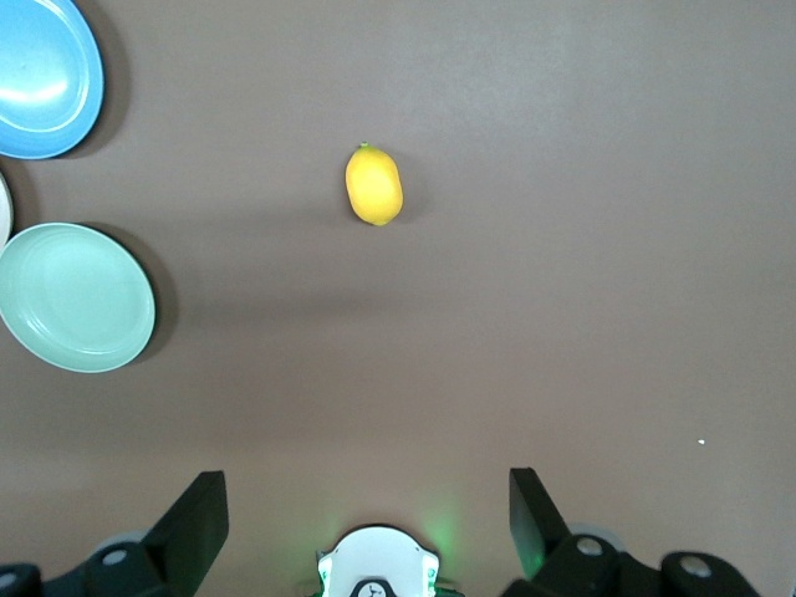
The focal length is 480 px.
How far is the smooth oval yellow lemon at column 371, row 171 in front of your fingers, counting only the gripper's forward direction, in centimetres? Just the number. 36.9
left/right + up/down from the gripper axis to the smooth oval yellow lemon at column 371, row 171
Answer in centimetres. 1.7 to the left; 15.6 up
